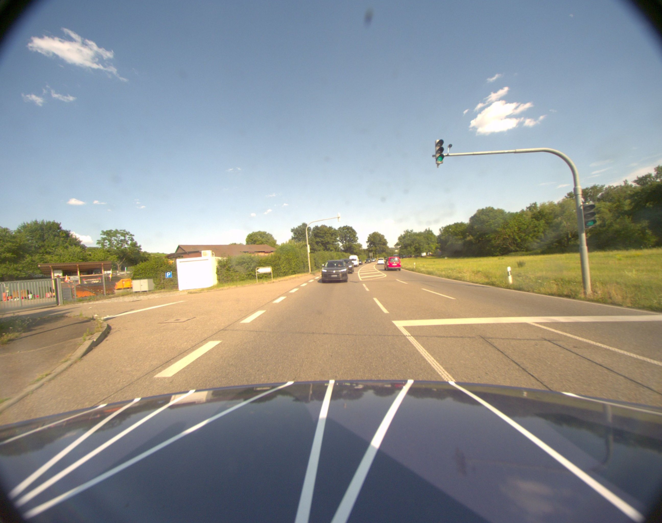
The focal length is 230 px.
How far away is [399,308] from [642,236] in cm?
7256

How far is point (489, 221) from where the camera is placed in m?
73.4

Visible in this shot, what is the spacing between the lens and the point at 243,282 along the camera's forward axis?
2160cm

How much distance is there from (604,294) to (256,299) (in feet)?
44.6

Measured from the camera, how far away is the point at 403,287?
44.1ft

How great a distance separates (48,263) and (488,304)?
65689 millimetres

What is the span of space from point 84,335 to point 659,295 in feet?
50.5

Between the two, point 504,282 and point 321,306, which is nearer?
point 321,306

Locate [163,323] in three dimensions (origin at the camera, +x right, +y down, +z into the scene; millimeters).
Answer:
(-5424, 1910, 7457)

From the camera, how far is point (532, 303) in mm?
8156

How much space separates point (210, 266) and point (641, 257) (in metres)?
31.5

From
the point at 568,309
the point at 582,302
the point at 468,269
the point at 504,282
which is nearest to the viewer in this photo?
the point at 568,309

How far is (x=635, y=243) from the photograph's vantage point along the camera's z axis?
131 feet

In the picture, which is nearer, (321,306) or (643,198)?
(321,306)

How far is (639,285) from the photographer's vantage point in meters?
8.08

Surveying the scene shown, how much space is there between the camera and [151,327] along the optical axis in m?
7.09

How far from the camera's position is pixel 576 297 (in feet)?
27.1

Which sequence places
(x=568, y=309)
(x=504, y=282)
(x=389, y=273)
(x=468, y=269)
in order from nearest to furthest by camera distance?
(x=568, y=309)
(x=504, y=282)
(x=468, y=269)
(x=389, y=273)

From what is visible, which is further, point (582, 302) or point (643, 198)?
point (643, 198)

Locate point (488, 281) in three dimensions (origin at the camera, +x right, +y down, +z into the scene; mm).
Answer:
(9677, 1090, 14392)

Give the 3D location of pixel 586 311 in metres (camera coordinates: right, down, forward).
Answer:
(7.35, 1.37, 6.73)

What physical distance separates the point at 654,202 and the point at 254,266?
6747cm

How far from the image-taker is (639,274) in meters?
9.86
